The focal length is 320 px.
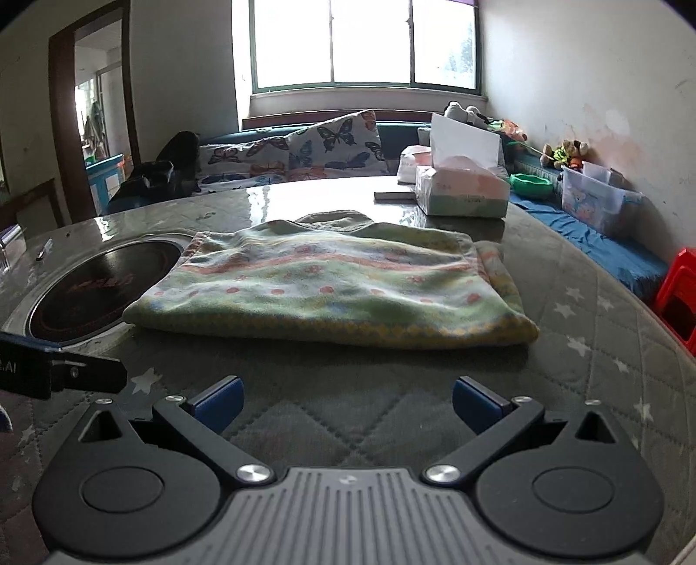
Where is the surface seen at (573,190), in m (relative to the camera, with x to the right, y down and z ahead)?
(1.151, -0.576, 1.290)

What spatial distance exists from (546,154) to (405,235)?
2.001m

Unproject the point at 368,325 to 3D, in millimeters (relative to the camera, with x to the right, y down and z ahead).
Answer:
(11, 14, 197)

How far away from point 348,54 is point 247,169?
1560mm

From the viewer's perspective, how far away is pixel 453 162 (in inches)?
15.82

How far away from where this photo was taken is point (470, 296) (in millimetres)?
215

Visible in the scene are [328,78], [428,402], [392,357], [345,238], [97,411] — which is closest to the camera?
[97,411]

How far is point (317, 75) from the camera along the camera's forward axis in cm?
229.4

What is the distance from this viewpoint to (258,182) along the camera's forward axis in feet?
5.577

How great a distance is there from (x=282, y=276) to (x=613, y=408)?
256 millimetres

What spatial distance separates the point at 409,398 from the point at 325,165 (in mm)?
1862

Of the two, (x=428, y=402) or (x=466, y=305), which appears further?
(x=466, y=305)

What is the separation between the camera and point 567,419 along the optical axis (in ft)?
0.225

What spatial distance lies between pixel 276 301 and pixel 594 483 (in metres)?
0.201

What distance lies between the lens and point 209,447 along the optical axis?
0.064 meters

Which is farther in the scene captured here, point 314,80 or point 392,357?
point 314,80

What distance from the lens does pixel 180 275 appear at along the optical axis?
0.255m

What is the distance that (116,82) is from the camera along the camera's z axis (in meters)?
2.681

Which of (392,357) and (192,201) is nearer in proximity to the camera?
(392,357)

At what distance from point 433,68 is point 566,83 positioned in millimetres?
1364

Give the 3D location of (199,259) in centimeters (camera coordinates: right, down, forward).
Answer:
(-14.5, -4.1, 28.2)

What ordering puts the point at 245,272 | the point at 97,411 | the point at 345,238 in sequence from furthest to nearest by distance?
the point at 345,238 → the point at 245,272 → the point at 97,411

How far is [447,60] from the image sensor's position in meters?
2.245
